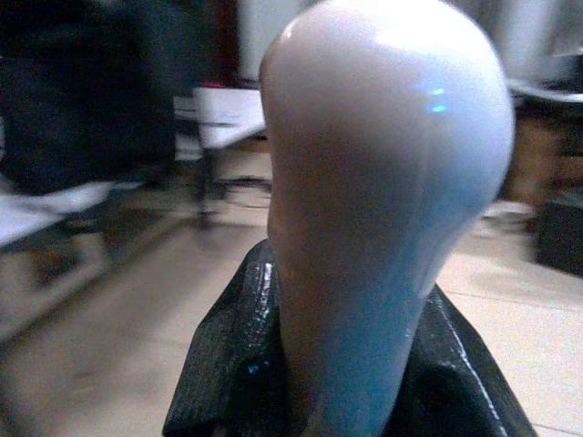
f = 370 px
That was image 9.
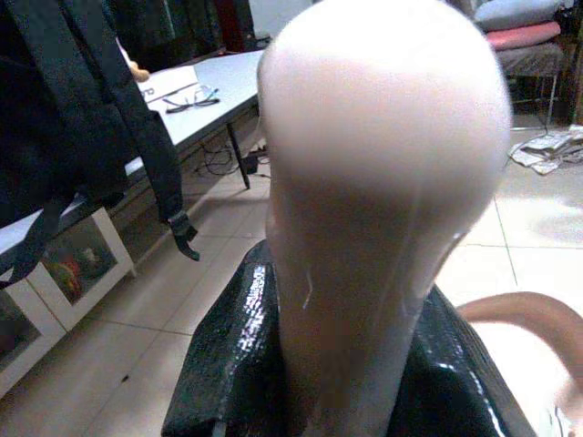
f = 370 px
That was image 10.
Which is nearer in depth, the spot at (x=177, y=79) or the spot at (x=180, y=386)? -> The spot at (x=180, y=386)
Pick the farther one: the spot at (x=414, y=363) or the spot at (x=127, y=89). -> The spot at (x=127, y=89)
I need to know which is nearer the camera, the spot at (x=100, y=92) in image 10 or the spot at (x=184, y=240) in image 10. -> The spot at (x=100, y=92) in image 10
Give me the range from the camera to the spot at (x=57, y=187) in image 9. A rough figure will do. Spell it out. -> Fifty-one centimetres
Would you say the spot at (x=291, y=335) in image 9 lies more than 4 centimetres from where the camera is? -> Yes
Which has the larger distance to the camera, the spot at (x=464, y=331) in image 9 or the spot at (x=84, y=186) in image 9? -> The spot at (x=84, y=186) in image 9
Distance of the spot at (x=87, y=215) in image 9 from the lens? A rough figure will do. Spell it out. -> Forty-eight centimetres
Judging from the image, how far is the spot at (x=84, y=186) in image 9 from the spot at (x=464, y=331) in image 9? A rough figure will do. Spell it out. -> Fifty-eight centimetres
